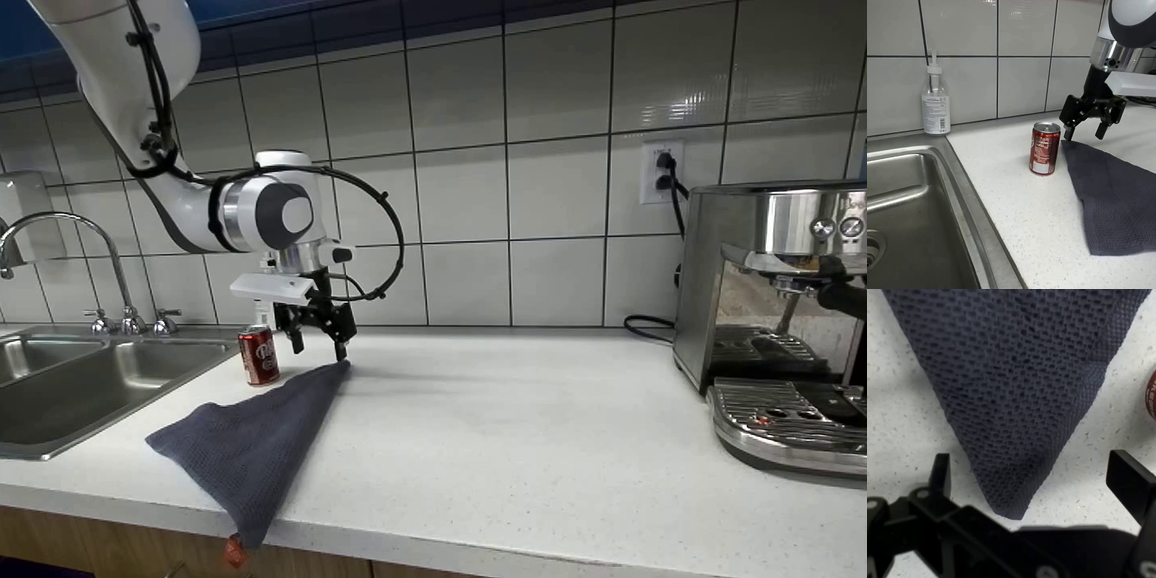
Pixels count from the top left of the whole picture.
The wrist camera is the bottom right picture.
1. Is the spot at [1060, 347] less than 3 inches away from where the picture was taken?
no
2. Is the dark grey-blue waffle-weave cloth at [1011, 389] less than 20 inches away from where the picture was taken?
yes
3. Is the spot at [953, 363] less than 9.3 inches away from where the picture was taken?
yes
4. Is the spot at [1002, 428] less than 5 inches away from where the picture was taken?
no
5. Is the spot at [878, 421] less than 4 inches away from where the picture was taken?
no
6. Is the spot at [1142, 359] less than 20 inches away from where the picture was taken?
yes
